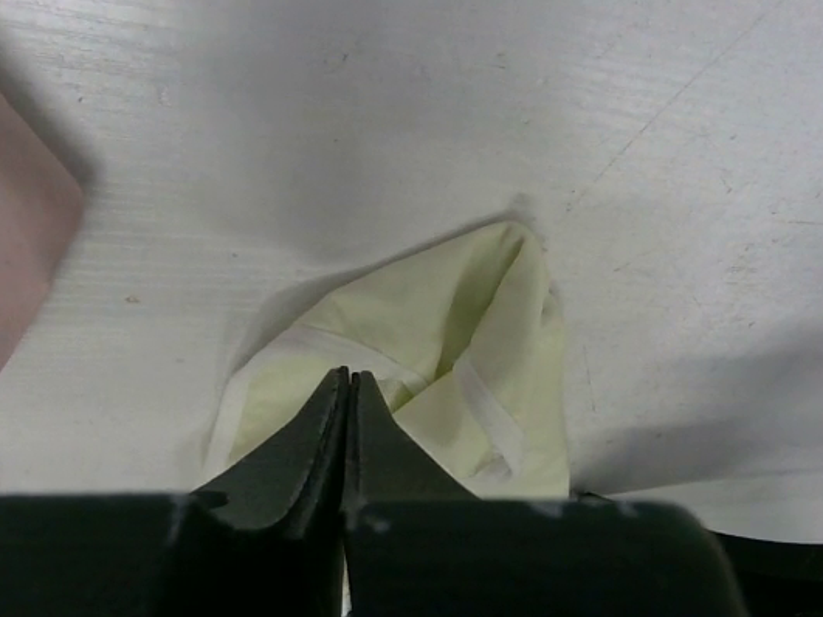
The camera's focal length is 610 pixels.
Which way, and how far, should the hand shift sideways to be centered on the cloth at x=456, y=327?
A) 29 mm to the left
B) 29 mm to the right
B
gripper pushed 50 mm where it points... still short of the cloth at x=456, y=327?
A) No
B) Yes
A
